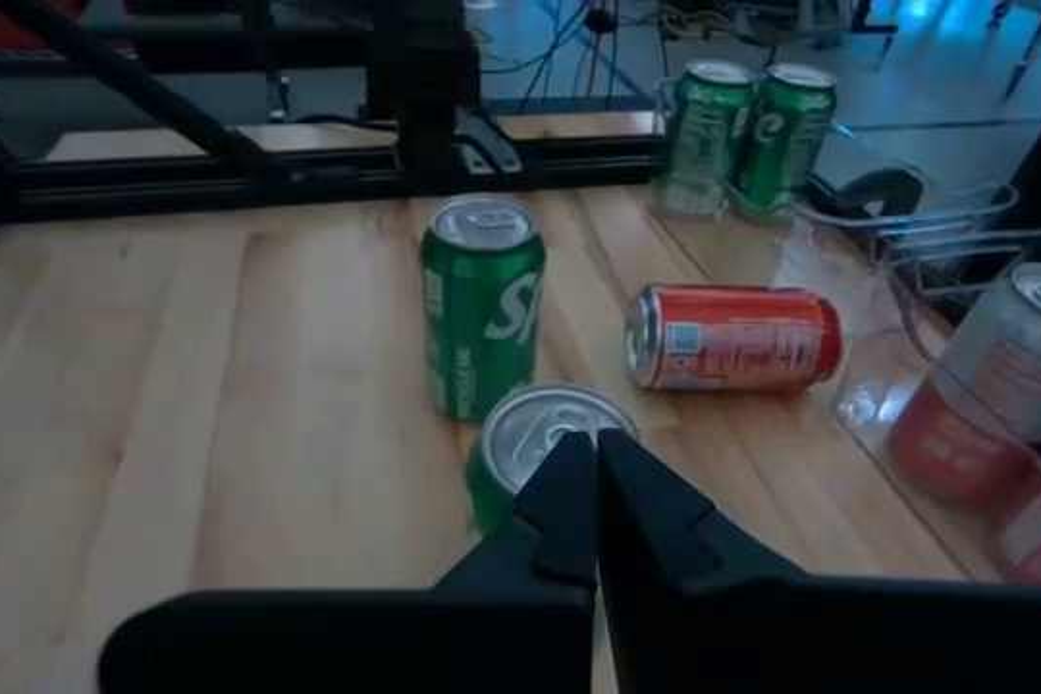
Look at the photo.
[request] The green can near (797, 97) less wide than 40mm?
a. Yes b. No
[reply] b
[request] So how far away from us is the green can near (797, 97) in this picture?
a. 497mm b. 714mm
[reply] a
[request] Please report the distance between the lens and the red can near (1034, 359).
a. 451mm b. 176mm c. 282mm d. 720mm
[reply] c
